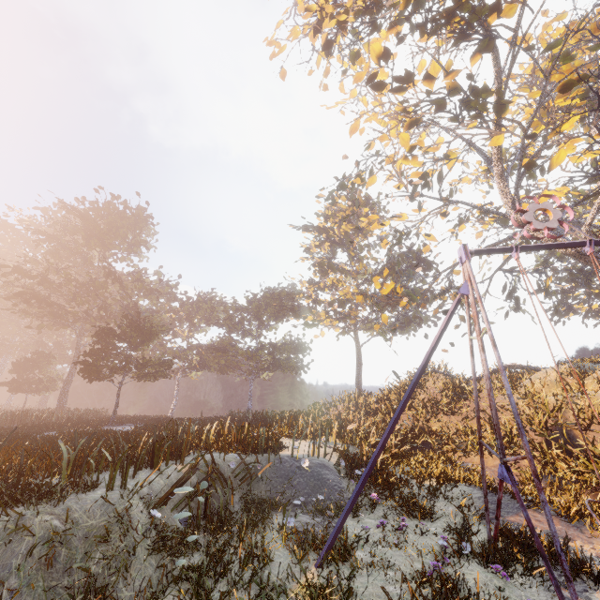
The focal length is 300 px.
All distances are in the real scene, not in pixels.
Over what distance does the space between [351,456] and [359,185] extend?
1358cm

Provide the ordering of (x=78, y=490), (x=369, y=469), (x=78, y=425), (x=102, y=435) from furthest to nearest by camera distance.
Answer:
(x=78, y=425)
(x=102, y=435)
(x=78, y=490)
(x=369, y=469)

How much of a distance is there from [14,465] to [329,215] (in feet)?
133

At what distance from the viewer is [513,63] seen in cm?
1611

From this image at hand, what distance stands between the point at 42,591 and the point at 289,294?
3715 centimetres

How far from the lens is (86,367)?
75.8 feet

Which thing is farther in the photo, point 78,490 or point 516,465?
point 516,465

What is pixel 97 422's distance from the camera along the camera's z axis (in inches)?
896

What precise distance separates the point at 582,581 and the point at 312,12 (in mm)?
22375

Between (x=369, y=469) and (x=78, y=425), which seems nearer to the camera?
(x=369, y=469)

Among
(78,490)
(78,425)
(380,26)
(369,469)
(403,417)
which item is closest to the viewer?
(369,469)

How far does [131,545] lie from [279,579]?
2.59 m

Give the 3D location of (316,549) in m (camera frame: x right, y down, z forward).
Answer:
(0.33, 5.03, 6.04)

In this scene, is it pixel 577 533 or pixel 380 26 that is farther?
pixel 380 26

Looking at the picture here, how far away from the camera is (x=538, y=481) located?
173 inches

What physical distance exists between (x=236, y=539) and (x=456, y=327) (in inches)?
1011

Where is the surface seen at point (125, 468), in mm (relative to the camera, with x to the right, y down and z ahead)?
(-3961, 3813, 6797)

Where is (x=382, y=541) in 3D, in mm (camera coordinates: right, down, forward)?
(1786, 5256, 6531)

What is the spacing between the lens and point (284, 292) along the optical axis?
4269 cm

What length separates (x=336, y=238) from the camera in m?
43.6

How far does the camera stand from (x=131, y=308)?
35031mm

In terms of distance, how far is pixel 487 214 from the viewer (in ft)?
80.3

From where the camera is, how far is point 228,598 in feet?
15.2
